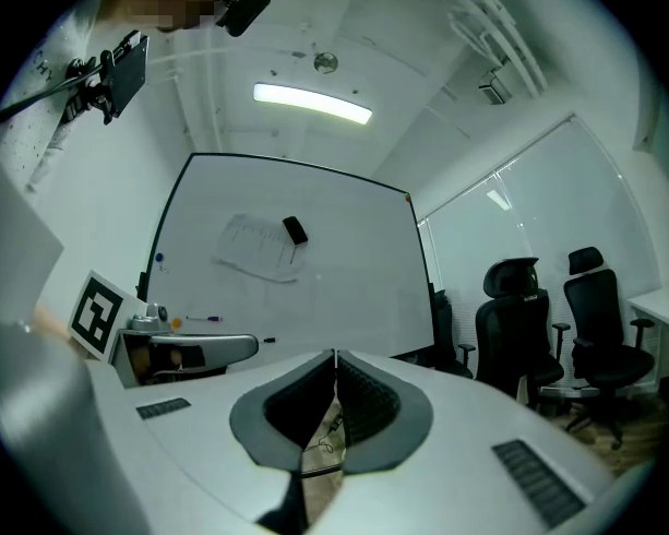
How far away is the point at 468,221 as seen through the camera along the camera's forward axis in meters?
1.681

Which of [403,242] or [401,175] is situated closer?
[403,242]

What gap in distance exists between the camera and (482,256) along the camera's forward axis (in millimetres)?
1525

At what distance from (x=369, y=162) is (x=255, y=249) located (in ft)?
10.448

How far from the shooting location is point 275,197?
61.2 centimetres

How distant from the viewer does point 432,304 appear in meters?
0.770

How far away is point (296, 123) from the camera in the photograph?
198.9 centimetres

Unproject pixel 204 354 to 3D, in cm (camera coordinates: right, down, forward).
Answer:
(-12.3, 8.2, 12.2)

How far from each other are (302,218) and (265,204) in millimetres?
156

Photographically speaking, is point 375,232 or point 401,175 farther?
point 401,175

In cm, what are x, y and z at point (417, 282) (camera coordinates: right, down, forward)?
(41.3, 7.4, 77.0)

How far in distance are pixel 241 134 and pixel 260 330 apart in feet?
9.845

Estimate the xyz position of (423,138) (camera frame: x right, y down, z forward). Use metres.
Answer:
(1.440, -2.078, 2.044)

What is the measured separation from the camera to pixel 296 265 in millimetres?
571

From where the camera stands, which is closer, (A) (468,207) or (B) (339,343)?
(B) (339,343)

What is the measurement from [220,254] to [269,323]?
27.8 centimetres

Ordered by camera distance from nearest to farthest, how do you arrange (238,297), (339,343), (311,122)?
(238,297), (339,343), (311,122)

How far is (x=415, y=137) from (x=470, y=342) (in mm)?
3180

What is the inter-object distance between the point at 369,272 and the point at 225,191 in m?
0.666

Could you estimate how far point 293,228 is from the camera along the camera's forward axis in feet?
1.882

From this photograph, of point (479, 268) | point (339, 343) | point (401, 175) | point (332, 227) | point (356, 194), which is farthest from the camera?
point (401, 175)

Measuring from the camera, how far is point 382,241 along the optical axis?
2.458 feet

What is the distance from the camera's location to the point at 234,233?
1.700ft
